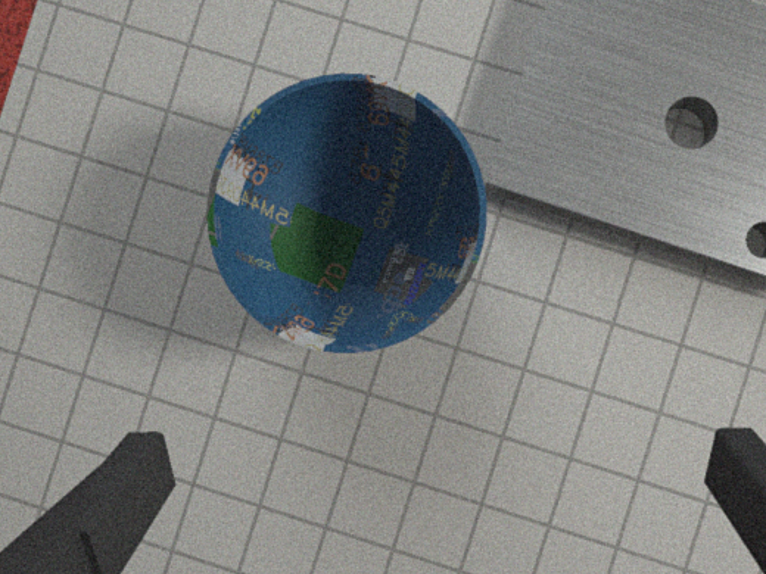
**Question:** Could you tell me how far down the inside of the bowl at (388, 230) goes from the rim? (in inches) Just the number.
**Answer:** 2.4

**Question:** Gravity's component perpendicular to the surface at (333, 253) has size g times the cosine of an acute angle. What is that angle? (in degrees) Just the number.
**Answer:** 0

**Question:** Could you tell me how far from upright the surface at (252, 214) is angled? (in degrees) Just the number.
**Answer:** 28

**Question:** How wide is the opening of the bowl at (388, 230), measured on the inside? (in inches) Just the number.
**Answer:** 4.9

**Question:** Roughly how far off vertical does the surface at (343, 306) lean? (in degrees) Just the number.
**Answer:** 46

